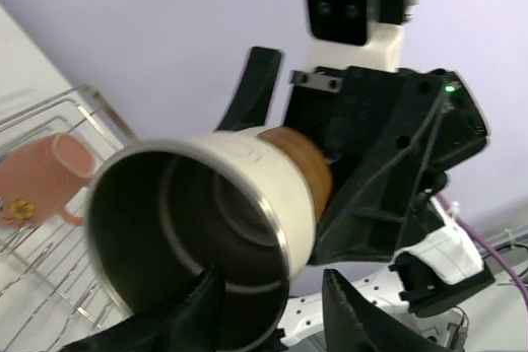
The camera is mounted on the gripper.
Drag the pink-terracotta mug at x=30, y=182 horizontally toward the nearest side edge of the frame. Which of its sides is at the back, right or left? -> right
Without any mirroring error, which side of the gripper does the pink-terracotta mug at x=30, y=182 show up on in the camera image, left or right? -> left
